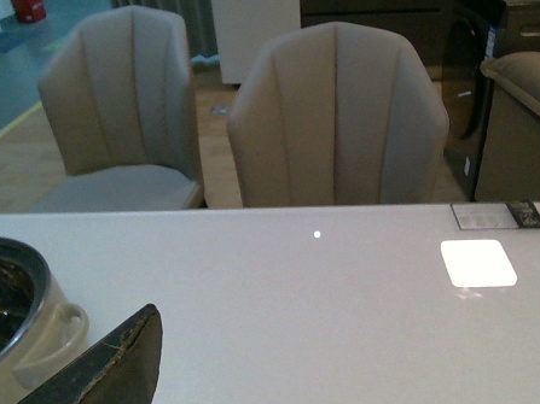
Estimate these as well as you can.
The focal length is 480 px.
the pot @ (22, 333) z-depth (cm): 37.9
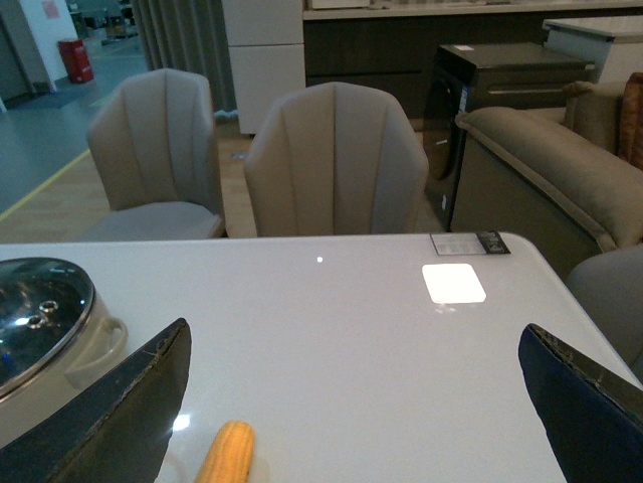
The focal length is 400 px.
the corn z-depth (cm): 37.1
